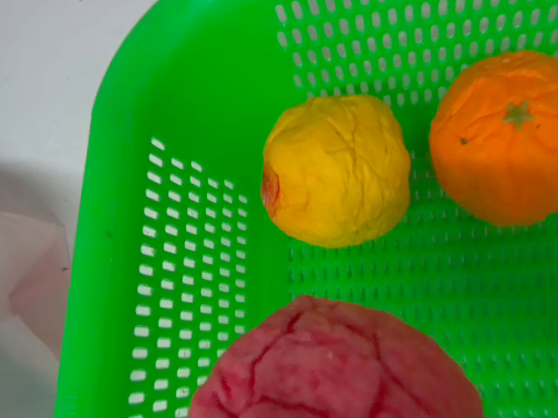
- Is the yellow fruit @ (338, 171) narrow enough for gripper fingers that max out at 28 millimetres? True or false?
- False.
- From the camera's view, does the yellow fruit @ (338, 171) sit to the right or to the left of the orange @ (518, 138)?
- Left.
